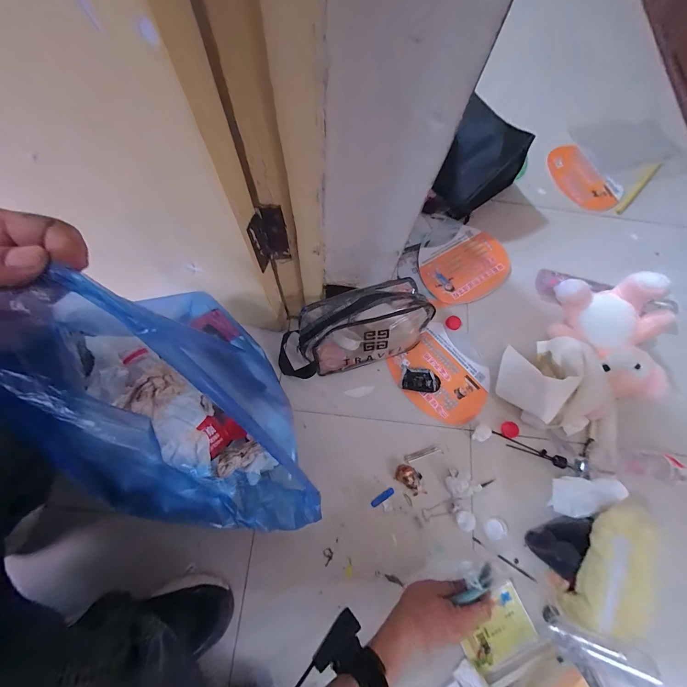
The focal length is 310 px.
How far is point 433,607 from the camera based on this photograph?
41.6 cm

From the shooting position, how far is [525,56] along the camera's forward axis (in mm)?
754

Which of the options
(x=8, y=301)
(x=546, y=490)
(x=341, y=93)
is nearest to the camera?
(x=8, y=301)

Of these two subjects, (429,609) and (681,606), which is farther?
(681,606)

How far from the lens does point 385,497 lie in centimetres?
55.6

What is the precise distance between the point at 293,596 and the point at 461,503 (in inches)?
12.73

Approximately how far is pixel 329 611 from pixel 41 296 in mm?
587

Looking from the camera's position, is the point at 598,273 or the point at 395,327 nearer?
the point at 395,327

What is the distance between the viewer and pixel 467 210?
0.71 m

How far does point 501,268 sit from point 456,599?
621 millimetres

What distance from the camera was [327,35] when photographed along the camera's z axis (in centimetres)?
23.2

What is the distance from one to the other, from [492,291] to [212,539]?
2.385 ft

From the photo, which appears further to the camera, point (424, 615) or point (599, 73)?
point (599, 73)

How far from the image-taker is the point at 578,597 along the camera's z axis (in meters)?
0.47

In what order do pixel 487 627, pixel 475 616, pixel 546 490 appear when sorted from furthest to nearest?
pixel 546 490, pixel 487 627, pixel 475 616

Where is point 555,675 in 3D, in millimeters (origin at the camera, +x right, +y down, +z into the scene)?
(300, 469, 431)

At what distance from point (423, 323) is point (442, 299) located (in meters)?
0.14

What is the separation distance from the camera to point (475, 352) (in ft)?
2.11

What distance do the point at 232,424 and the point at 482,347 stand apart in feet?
1.67

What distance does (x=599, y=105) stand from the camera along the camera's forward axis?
82.9cm

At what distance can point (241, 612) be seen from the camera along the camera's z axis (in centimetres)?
48.2

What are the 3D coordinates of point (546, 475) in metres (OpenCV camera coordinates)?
(0.370, 0.241, 0.557)

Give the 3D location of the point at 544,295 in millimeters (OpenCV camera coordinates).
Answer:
(438, -105, 665)
